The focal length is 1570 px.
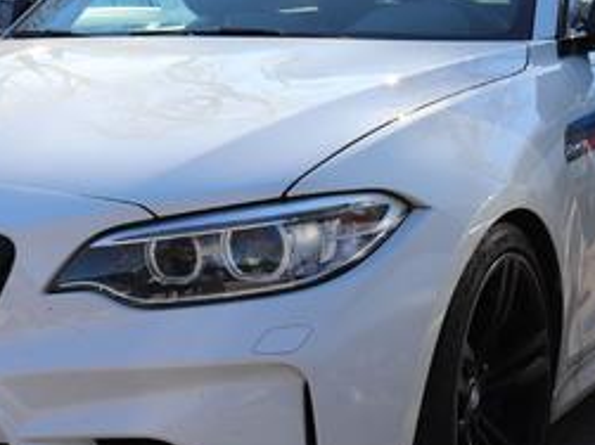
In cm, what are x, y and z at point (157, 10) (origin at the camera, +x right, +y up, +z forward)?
(-38, 58, 426)

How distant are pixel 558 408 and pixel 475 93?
0.79 meters

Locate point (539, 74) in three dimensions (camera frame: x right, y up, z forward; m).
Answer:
(0.55, 0.34, 3.67)

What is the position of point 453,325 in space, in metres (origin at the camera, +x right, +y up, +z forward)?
(0.29, -0.19, 2.98)

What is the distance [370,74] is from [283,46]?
43 centimetres

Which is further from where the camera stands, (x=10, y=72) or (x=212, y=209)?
(x=10, y=72)

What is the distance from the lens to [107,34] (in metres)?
4.24

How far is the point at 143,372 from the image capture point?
8.73ft

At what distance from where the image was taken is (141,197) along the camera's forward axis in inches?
109

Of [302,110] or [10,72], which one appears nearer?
[302,110]

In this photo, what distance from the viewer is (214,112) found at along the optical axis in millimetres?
3130

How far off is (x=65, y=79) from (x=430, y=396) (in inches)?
47.0

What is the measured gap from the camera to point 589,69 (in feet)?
12.8

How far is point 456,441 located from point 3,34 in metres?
2.18

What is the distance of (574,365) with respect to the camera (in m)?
3.74

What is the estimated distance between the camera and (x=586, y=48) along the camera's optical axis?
393 cm

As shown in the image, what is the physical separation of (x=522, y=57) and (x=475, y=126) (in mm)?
500

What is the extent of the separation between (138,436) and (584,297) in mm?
1407

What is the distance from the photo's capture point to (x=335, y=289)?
8.93ft

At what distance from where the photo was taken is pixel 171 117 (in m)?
3.13
